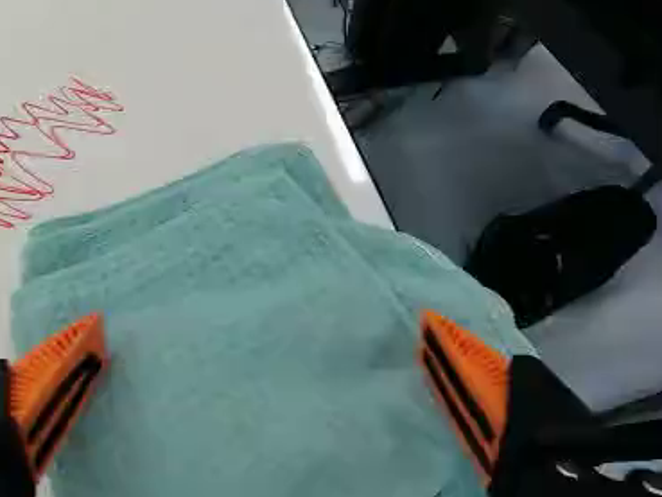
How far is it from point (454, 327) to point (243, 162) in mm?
138

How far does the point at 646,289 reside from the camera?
4.129ft

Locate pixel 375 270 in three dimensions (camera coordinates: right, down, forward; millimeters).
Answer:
(20, 10, 204)

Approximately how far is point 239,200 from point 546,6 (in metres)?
0.606

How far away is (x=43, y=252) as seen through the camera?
19.1cm

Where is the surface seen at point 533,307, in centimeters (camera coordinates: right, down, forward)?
(43.5, 12.9, 103.0)

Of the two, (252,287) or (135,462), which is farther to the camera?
(252,287)

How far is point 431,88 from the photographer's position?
4.876 feet

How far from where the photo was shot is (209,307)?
18.9 centimetres

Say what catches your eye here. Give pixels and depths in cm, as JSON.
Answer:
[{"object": "towel", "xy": [241, 456], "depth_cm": 16.0}]

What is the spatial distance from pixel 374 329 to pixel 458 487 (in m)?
0.067

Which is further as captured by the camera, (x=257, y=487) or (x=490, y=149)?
(x=490, y=149)

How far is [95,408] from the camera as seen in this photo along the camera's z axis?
0.161 metres

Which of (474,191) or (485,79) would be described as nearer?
(474,191)

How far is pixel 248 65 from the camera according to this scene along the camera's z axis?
299mm

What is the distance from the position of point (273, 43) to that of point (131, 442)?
0.279 meters

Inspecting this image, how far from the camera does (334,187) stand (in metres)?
0.264

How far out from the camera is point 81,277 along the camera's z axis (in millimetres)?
186
